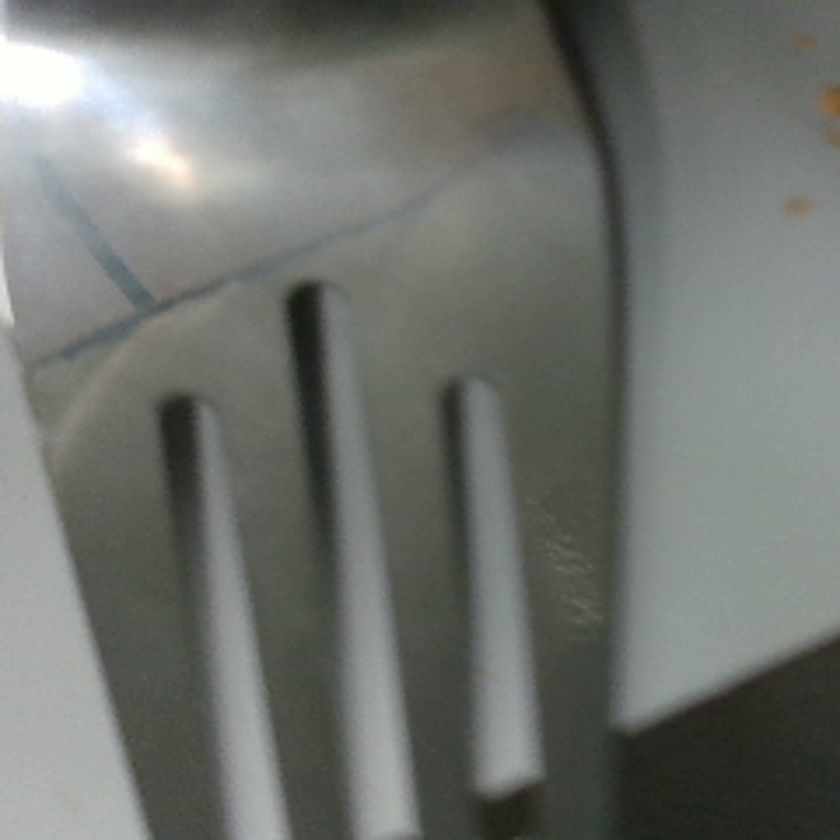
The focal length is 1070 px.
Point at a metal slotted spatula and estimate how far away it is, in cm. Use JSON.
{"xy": [309, 229], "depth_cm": 7.4}
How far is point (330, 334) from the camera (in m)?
0.08
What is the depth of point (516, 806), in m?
0.10
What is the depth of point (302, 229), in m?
0.07
